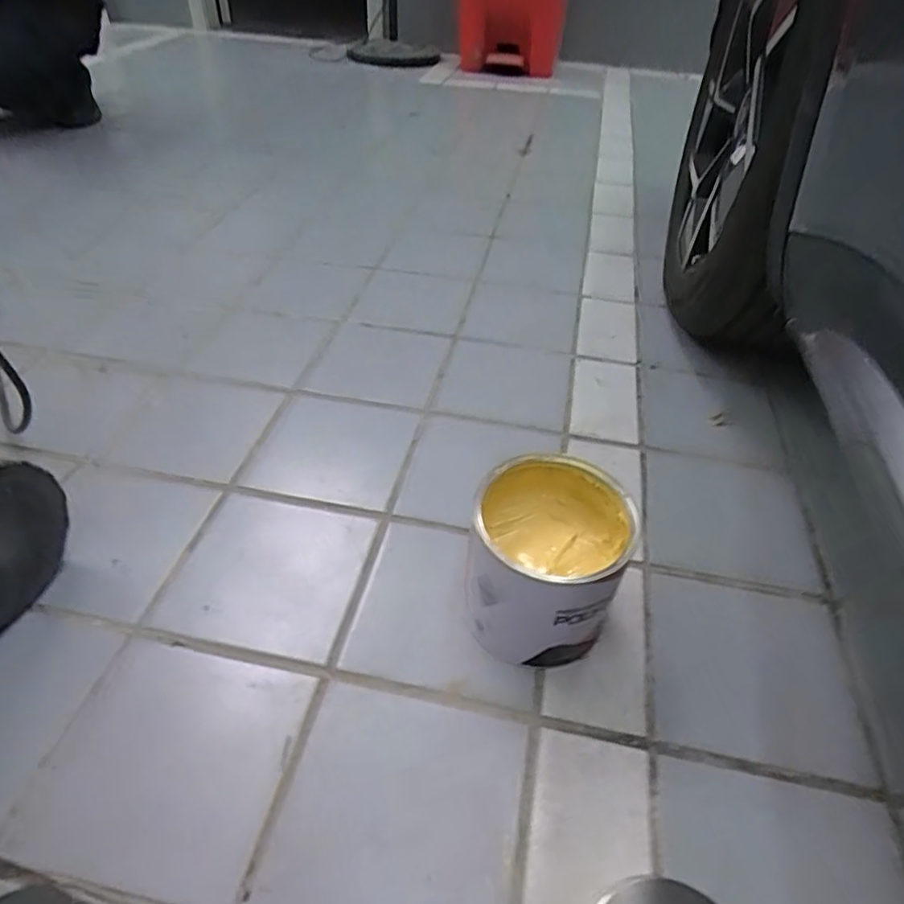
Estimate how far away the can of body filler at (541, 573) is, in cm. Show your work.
Edge pixels: (553, 455), (553, 666)
Physical size ≈ 21.5 cm
Size in pixels = 666 − 455 = 211 px
Focal length ≈ 620 px
Distance = focal length × physical size / size in pixels = 620 × 21.5 / 211 = 63.2 cm
